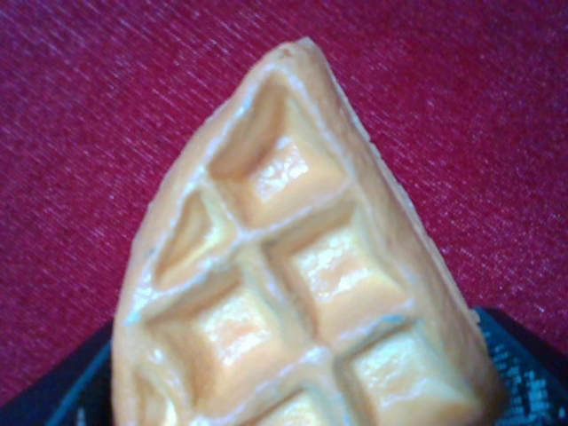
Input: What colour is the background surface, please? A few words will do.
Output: Deep red or maroon
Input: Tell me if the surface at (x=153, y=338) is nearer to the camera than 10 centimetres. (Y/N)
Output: Y
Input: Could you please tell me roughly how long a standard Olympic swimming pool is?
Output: A standard Olympic swimming pool is 50 metres long.
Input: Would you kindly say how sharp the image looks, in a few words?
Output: Somewhat soft and grainy
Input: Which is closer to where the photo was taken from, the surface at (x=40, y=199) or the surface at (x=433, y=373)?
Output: the surface at (x=433, y=373)
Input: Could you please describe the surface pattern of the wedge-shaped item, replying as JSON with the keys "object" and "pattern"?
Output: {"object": "wedge-shaped item", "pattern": "grid of raised ridges and recessed pockets"}
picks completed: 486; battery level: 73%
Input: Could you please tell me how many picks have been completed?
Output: 486 picks have been completed.
